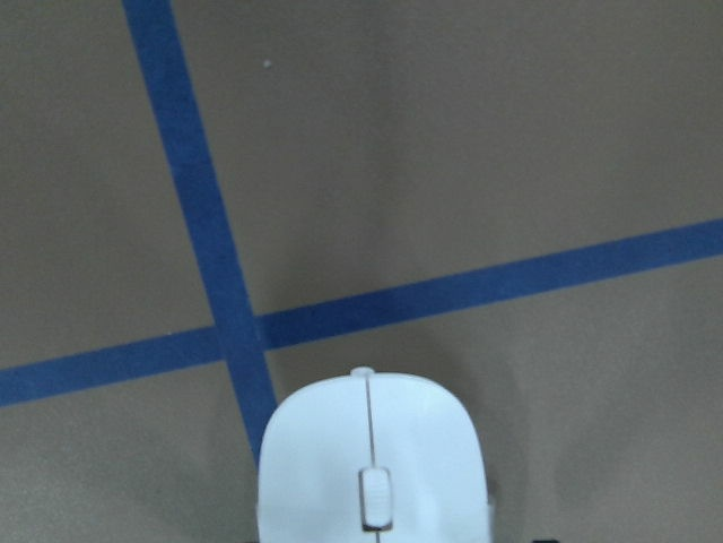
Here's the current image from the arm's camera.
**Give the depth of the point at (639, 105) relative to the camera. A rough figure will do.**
130 mm

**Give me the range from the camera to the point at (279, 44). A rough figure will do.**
121 mm

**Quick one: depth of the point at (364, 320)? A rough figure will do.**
140 mm

